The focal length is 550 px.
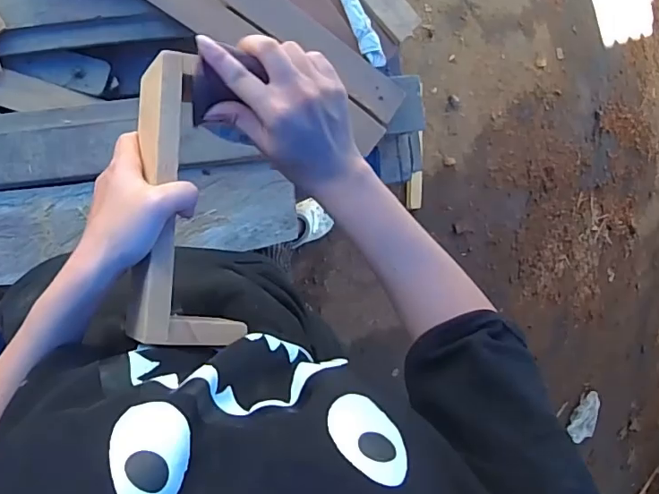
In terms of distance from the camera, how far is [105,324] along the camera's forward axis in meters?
0.409

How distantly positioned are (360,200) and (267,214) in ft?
1.073

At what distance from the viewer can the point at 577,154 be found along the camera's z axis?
195.0 centimetres

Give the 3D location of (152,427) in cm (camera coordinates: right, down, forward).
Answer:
(-7.7, 8.7, 23.9)

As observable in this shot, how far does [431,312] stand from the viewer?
1.406 feet

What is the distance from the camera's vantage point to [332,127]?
0.397 metres

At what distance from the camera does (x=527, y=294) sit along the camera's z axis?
1904 millimetres

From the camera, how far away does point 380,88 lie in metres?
0.732

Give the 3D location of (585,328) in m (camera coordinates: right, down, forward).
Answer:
(1.085, 0.359, 2.092)

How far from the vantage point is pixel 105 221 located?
34.2 cm

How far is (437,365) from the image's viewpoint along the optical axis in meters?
0.396

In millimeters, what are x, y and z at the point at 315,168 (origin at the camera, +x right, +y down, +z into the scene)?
(-10, -56, 397)

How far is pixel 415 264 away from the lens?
1.379 feet
